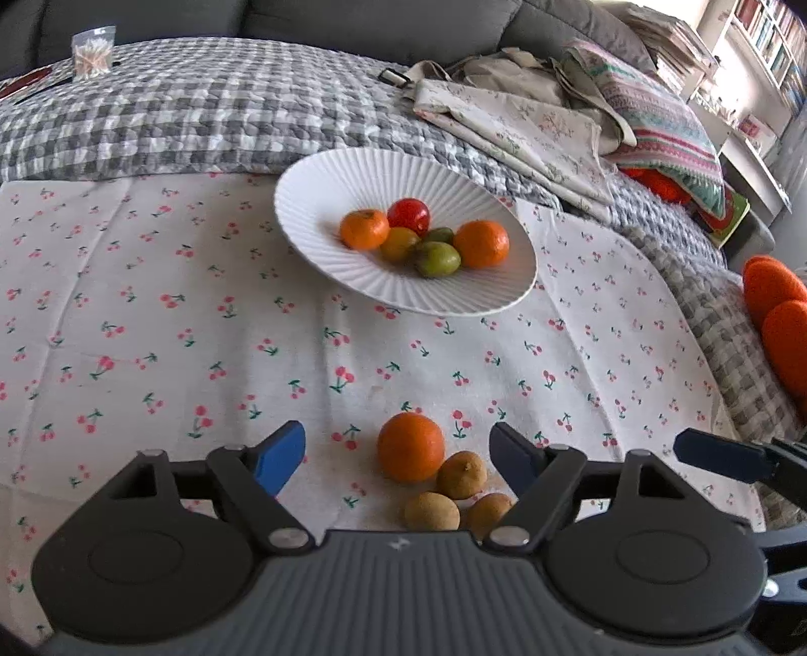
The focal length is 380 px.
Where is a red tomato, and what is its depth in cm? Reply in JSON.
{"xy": [407, 213], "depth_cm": 28.8}
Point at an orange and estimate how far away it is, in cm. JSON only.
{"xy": [410, 440], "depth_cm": 17.8}
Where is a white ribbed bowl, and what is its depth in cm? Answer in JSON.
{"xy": [332, 183], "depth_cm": 29.8}
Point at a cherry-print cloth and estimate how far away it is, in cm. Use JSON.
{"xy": [164, 317], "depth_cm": 20.7}
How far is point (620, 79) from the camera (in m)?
0.494
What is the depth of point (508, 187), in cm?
39.4
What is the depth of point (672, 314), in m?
0.351
